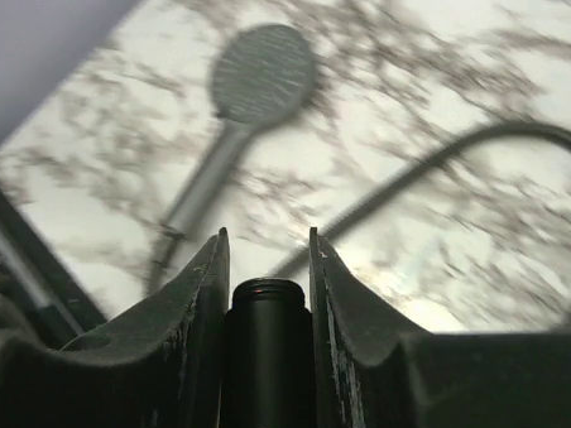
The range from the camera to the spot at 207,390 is 4.0 inches.
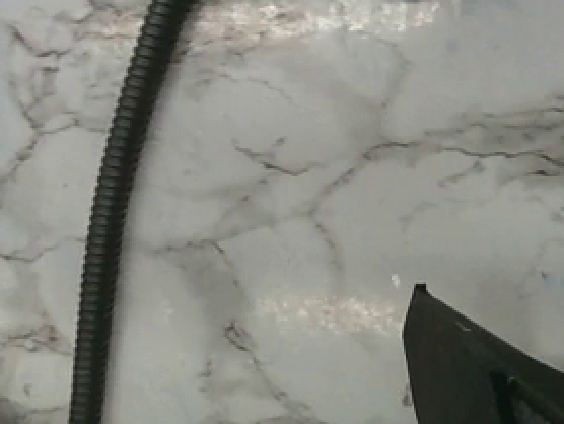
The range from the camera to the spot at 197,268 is 12.3 inches.
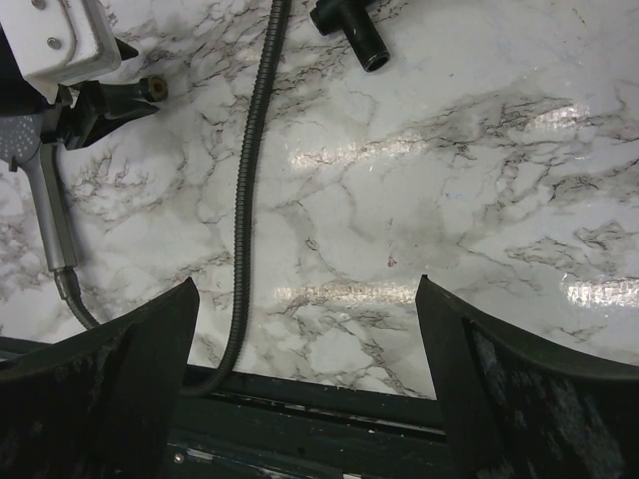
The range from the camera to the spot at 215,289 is 14.8 inches.
